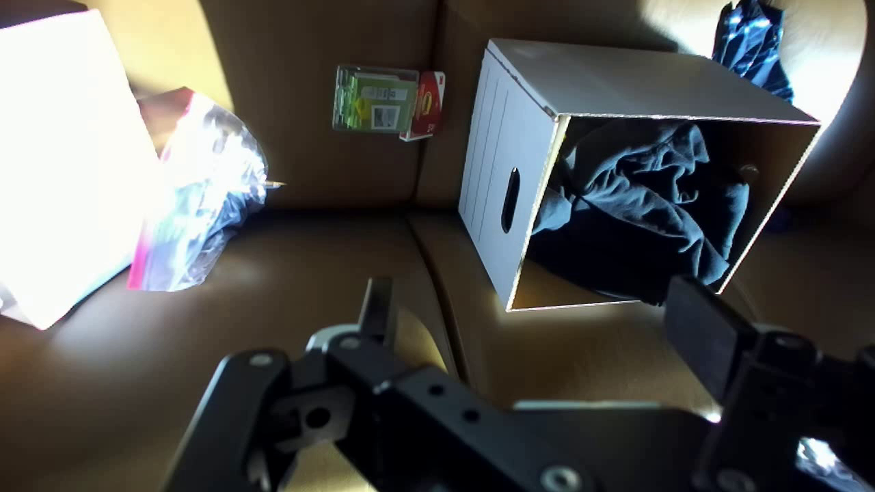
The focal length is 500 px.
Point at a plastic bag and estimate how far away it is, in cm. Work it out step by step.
Position in the image: (206, 198)
Edges: (184, 288), (231, 113)
Size in the image = sqrt((231 - 184)^2 + (288 - 113)^2) = 181 px
Real size ≈ 24.5 cm
Distance = focal length * real size / size in the image = 500 * 24.5 / 181 = 67.7 cm
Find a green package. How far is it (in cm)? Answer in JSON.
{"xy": [379, 102], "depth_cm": 73.7}
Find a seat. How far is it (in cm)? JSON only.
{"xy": [307, 160], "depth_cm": 77.7}
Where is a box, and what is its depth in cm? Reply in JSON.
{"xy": [502, 137], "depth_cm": 71.2}
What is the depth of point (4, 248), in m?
0.533
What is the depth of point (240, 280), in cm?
69.6
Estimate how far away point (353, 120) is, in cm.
74.0
